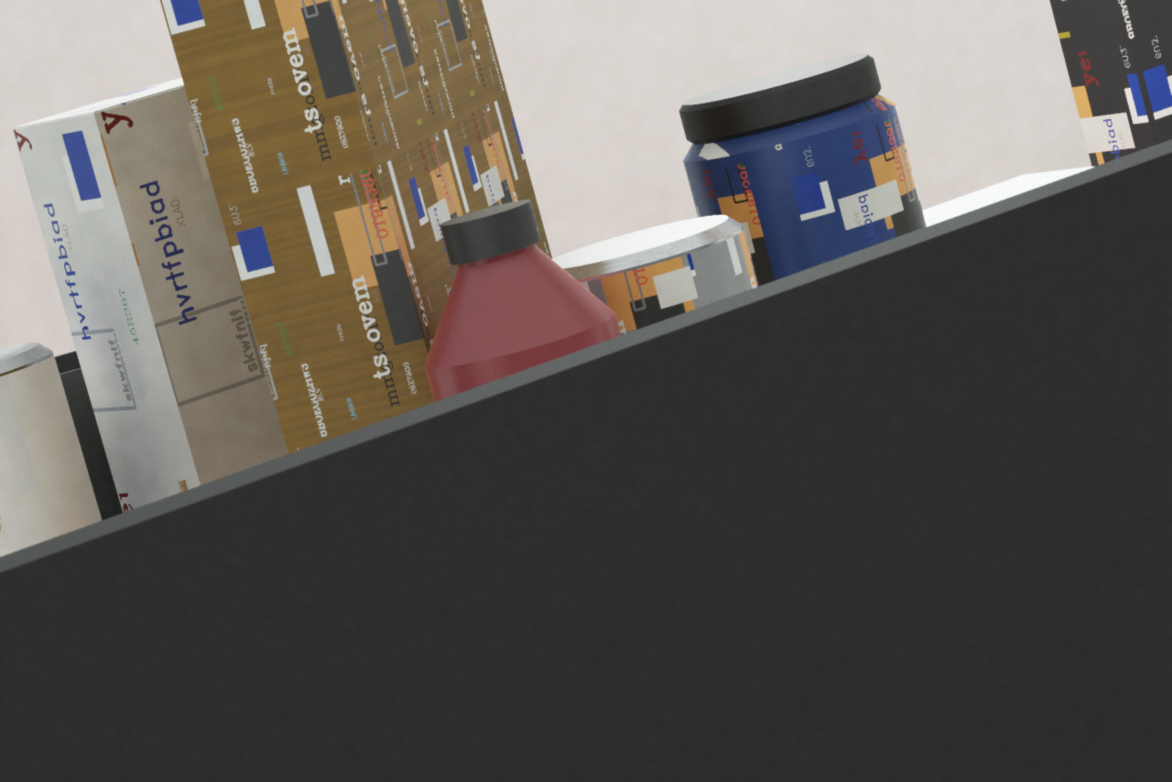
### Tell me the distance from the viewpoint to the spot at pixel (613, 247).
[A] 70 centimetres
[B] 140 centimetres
B

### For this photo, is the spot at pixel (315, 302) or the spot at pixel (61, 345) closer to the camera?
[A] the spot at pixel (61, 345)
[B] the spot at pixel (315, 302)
B

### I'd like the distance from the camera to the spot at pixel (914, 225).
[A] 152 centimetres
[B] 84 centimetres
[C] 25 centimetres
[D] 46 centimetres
A

